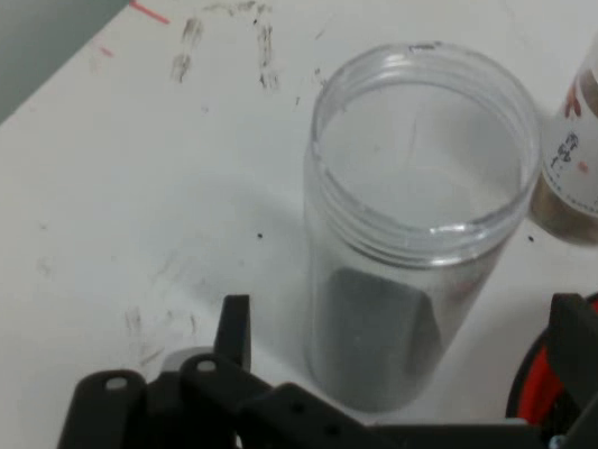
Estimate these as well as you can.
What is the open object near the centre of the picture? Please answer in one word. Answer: Jar
Looking at this photo, what's the depth of the spot at pixel [413, 360] (centimetres)? Just the number. Answer: 26.0
So how much further back is the spot at pixel [11, 237] than the spot at pixel [417, 228], then (centimetres)? Just the number. Answer: 19.1
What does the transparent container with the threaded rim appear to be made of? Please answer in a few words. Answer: Clear plastic
which is deeper the spot at pixel [60, 163] or the point at pixel [526, 375] Answer: spot at pixel [60, 163]
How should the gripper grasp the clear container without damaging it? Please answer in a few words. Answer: Gently, around its sides
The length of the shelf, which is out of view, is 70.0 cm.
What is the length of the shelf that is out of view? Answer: The shelf is 70.0 cm long.
